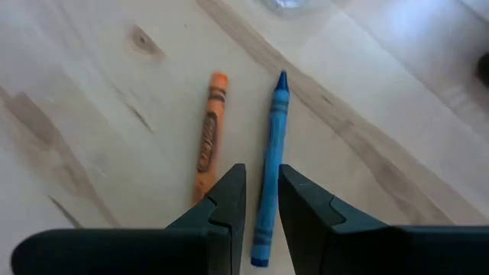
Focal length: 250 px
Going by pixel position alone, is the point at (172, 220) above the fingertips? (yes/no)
No.
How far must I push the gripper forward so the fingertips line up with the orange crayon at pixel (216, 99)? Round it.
0.02 metres in the pointing direction.
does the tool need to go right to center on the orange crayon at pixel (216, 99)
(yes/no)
no
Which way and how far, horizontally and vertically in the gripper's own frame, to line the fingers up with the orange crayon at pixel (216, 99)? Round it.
Shift 0.02 metres left and 0.03 metres up.
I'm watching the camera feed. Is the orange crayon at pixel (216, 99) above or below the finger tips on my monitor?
In the picture, the orange crayon at pixel (216, 99) is above the finger tips.
